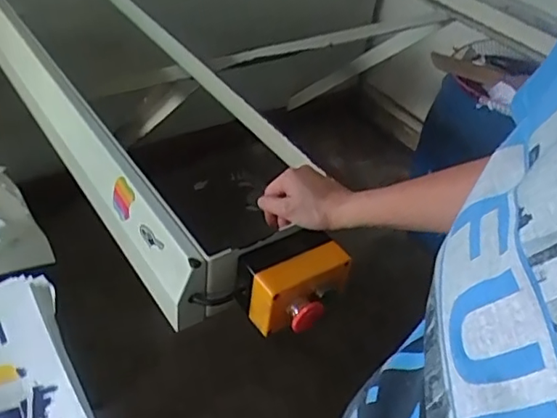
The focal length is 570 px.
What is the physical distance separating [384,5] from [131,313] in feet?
4.70

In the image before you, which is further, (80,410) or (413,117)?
(413,117)

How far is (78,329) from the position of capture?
135.2 cm

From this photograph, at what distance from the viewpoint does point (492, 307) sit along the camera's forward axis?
261mm

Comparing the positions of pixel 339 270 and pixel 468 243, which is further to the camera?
pixel 339 270

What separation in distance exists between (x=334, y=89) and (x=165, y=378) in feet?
3.55

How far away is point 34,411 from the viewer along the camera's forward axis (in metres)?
0.58

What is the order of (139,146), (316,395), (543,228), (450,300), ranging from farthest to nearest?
(139,146) > (316,395) > (450,300) > (543,228)

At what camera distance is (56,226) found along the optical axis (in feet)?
4.69

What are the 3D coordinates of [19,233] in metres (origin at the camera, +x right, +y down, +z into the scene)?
(-0.374, 0.035, 0.820)

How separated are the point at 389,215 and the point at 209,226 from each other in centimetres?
131.8

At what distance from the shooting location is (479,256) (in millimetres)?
278

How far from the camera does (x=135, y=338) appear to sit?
1.38m

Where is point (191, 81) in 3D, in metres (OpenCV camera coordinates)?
(-0.171, -0.250, 1.117)

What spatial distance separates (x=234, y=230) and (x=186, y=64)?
0.88 meters

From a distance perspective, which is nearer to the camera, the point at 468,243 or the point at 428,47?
the point at 468,243

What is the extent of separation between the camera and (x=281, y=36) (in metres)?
1.75

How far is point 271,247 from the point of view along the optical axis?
644mm

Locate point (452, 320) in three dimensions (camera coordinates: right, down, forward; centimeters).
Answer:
(8.5, 5.4, 27.8)

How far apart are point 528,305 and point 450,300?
0.142 ft

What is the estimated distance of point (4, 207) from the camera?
2.725 feet

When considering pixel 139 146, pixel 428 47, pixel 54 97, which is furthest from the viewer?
pixel 428 47

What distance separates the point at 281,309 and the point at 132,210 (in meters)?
0.21
